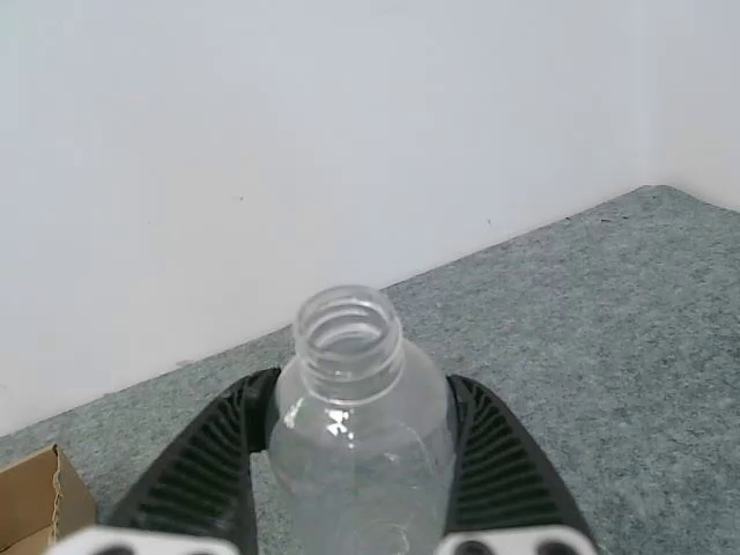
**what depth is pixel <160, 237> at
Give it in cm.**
I'd say 44.1 cm.

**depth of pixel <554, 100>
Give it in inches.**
20.2 in.

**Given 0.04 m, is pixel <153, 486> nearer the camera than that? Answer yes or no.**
No.

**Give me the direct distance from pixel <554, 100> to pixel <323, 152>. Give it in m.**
I get 0.237 m.

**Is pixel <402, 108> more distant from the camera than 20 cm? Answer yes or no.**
Yes.

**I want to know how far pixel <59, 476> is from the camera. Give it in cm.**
29.9 cm from the camera.

